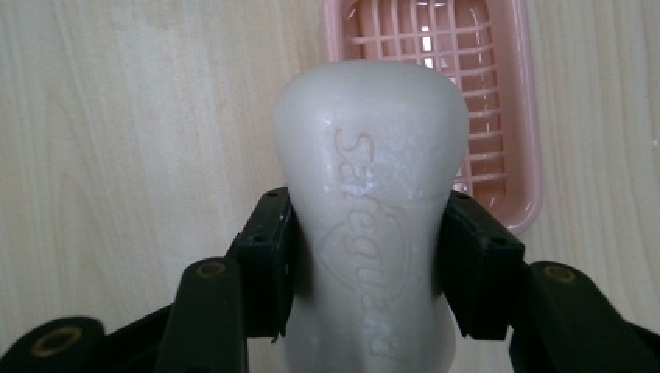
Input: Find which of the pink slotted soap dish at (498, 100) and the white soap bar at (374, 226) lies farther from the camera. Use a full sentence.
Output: Of the pink slotted soap dish at (498, 100) and the white soap bar at (374, 226), the more distant from the viewpoint is the pink slotted soap dish.
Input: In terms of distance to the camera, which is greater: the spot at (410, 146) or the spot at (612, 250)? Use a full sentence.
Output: In this photo, of the spot at (410, 146) and the spot at (612, 250), the more distant one is the spot at (612, 250).
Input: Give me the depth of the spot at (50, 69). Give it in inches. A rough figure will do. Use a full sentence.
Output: From where the picture was taken, the spot at (50, 69) is about 6 in away.
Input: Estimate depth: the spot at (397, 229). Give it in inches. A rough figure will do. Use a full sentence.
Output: Looking through the camera, the spot at (397, 229) is about 3 in away.
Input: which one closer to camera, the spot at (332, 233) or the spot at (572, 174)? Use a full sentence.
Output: Depth-wise, of the spot at (332, 233) and the spot at (572, 174), the nearer is the spot at (332, 233).
